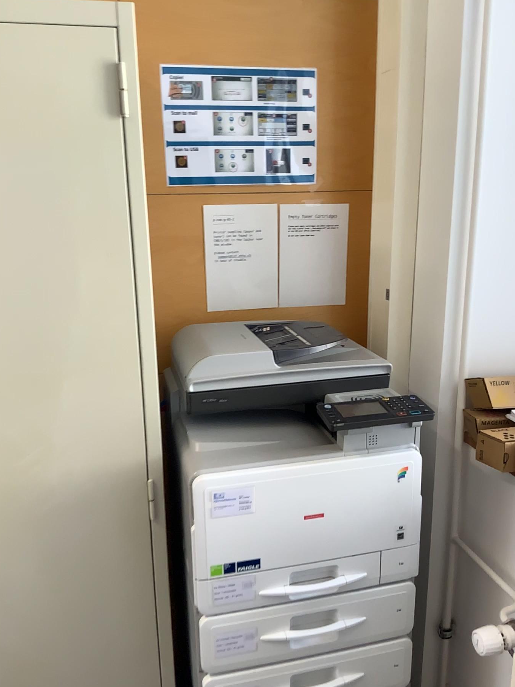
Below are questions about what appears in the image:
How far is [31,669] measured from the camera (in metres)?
1.31

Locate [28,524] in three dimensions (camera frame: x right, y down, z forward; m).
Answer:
(-0.46, 0.36, 1.22)

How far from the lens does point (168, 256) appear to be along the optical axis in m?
1.66

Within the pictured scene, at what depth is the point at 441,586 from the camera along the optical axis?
1.69 meters

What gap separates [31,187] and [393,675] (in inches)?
51.5

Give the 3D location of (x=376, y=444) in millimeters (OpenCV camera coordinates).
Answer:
(246, 209, 1255)

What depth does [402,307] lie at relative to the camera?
1601 mm

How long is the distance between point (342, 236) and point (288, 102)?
40 cm

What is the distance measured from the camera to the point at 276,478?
1.19 m

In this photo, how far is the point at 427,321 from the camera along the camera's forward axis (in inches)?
59.7

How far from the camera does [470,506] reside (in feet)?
5.07

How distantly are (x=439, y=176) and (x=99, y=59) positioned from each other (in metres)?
0.80

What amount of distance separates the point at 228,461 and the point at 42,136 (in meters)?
0.70

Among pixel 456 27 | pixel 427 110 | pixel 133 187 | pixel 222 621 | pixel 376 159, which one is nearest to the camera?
pixel 133 187

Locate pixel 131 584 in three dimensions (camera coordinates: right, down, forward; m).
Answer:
(-0.27, 0.52, 1.31)

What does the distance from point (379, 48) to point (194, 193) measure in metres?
0.64

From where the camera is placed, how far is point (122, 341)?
1185 mm

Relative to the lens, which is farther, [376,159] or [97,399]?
[376,159]

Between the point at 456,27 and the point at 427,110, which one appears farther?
the point at 427,110

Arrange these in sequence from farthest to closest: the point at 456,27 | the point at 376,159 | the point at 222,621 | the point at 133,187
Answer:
1. the point at 376,159
2. the point at 456,27
3. the point at 222,621
4. the point at 133,187

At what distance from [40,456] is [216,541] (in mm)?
385

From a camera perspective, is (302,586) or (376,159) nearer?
(302,586)

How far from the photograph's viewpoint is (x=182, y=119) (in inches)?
62.4
